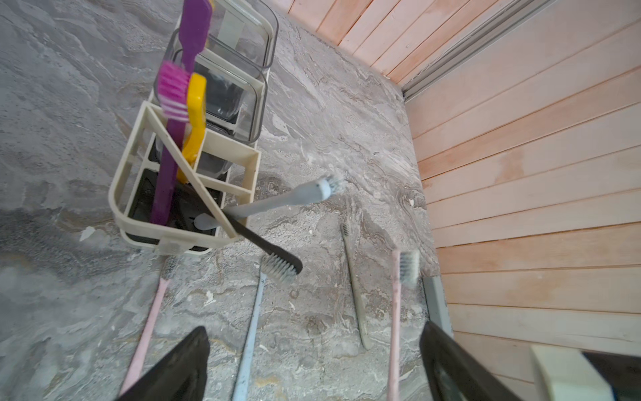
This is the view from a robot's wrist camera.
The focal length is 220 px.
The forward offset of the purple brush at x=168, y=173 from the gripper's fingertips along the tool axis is 10cm.
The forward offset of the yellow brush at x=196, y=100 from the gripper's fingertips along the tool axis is 3cm.
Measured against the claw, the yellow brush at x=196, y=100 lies left.
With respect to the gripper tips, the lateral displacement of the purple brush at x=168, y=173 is 11cm left.
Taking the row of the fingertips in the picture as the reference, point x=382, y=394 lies below it.
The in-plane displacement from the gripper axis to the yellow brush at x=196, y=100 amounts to 4cm left and 8cm up.
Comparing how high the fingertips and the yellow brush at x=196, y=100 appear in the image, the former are lower.
